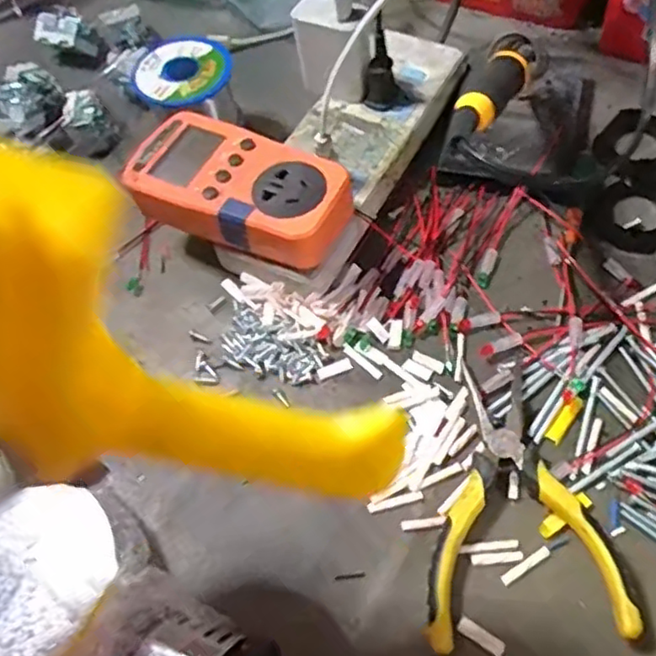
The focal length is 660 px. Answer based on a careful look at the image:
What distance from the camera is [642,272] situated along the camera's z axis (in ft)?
1.292

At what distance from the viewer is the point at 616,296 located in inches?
15.23

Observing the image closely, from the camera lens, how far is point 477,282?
0.406 m

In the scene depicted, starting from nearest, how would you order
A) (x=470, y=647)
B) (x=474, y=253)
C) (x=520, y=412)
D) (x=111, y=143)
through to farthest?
(x=470, y=647) → (x=520, y=412) → (x=474, y=253) → (x=111, y=143)

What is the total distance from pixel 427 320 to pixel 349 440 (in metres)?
0.185

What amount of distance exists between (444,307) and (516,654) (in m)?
0.190

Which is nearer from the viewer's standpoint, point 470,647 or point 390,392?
point 470,647

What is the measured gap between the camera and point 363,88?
0.449 meters

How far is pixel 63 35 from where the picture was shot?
0.538 m

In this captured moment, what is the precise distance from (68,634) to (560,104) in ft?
1.429

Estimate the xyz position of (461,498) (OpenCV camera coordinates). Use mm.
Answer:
(68, 86, 330)

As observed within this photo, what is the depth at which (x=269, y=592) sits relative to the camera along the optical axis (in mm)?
329

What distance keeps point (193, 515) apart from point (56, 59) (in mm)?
412

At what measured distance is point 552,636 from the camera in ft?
0.994

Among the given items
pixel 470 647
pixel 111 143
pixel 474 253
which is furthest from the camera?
pixel 111 143

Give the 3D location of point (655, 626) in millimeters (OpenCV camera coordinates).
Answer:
(154, 141, 298)

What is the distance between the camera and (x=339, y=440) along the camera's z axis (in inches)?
8.56

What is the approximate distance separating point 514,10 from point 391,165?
21.1 cm

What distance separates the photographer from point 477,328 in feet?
1.265

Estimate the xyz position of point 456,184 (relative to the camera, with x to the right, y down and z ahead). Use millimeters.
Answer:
(89, -100, 451)

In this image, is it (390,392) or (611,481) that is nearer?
(611,481)

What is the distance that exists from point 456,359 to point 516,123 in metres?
0.186

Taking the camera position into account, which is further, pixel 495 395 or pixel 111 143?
pixel 111 143
